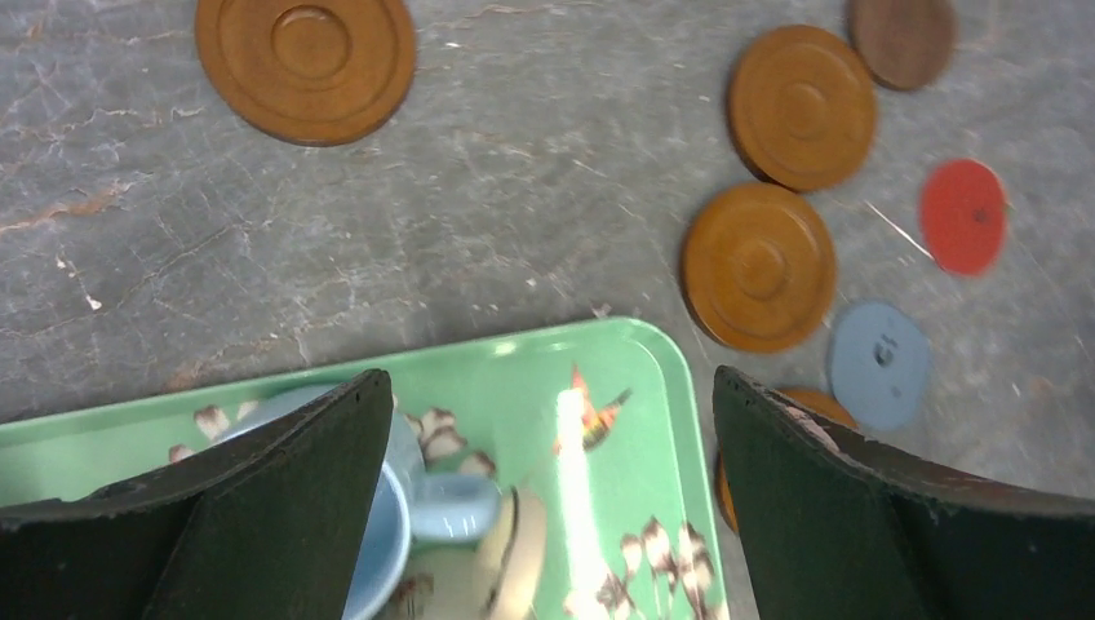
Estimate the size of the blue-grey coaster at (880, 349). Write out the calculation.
Actual size ≈ 8.5 cm
Edges: (863, 424), (893, 306)
Size in pixels = √((893 − 863)² + (424 − 306)²) = 122 px
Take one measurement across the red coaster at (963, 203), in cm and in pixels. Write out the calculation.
Actual size ≈ 8.5 cm
Edges: (963, 159), (963, 274)
Size in pixels = 274 − 159 = 115 px
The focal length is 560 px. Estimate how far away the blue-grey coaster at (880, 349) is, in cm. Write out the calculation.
Distance = focal length × actual size ÷ size in pixels = 560 × 8.5 ÷ 122 = 39.0 cm
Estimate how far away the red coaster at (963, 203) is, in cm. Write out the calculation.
Distance = focal length × actual size ÷ size in pixels = 560 × 8.5 ÷ 115 = 41.4 cm
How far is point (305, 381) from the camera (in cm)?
29.2
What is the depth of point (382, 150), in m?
0.313
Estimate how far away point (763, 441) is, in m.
0.112
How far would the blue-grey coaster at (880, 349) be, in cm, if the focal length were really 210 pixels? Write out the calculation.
Distance = focal length × actual size ÷ size in pixels = 210 × 8.5 ÷ 122 = 14.6 cm
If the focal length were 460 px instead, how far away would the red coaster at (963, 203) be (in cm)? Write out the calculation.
Distance = focal length × actual size ÷ size in pixels = 460 × 8.5 ÷ 115 = 34.0 cm
